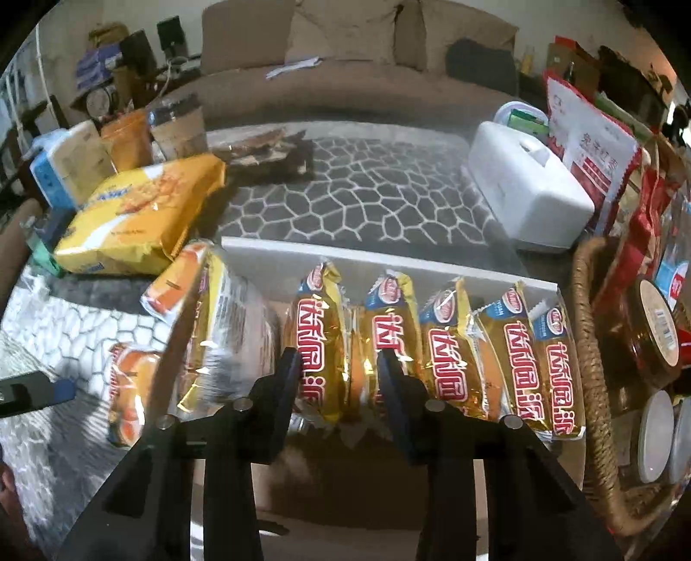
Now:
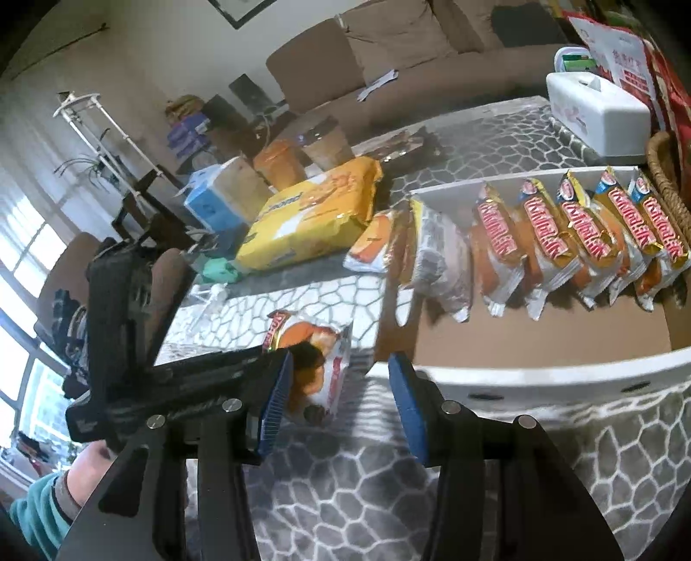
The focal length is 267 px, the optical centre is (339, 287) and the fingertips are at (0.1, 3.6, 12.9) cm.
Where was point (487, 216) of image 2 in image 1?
[305, 326]
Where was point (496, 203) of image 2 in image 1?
[327, 304]
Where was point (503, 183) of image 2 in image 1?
[353, 265]
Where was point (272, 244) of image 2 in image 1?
[81, 253]
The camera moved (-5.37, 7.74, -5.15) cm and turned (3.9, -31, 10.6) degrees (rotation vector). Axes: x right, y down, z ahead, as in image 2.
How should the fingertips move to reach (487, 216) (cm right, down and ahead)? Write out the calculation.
Match in image 1: (305, 326)
Lens distortion: too large to triangulate
Depth: about 17.3 cm
Right of the camera: about 11.1 cm
Down from the camera: about -5.3 cm
Offset = (right, down, depth) - fingertips = (11.1, -5.3, 17.3) - (0.1, 3.6, 12.9) = (11.0, -8.9, 4.4) cm
Is that point where the fingertips would close? no
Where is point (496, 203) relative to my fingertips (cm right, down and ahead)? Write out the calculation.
Match in image 1: (327, 304)
Lens distortion: too large to triangulate
Depth: about 17.6 cm
Right of the camera: about 12.4 cm
Down from the camera: about -6.6 cm
Offset = (right, down, depth) - fingertips = (12.4, -6.6, 17.6) - (0.1, 3.6, 12.9) = (12.3, -10.2, 4.7) cm
Is that point where the fingertips would close? no
